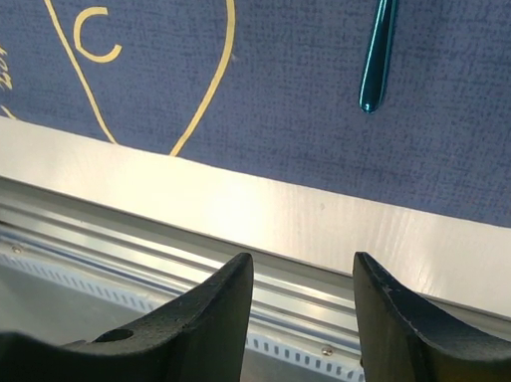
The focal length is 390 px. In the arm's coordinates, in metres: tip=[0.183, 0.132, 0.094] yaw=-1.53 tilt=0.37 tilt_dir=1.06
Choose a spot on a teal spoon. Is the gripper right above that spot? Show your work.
Teal spoon: pixel (379, 52)
Going straight down, the gripper lands at: (351, 150)
Gap right in the image ≈ 0.009 m
Gap up in the image ≈ 0.053 m
Image right, in the arm's axes = (cos(yaw), sin(yaw)) = (cos(-1.53), sin(-1.53)) = (0.041, -0.999)
Image up, in the arm's axes = (-sin(yaw), cos(yaw)) = (0.999, 0.041)
Move = gap right × image right + gap up × image up = 0.009 × (0.041, -0.999) + 0.053 × (0.999, 0.041) = (0.053, -0.007) m
Target = tip + move = (0.183, 0.132) + (0.053, -0.007) = (0.236, 0.125) m
Distance to move = √(0.053² + (-0.007)²) = 0.053 m
Lined up (within 0.02 m)? 0.053 ≥ 0.02, so no
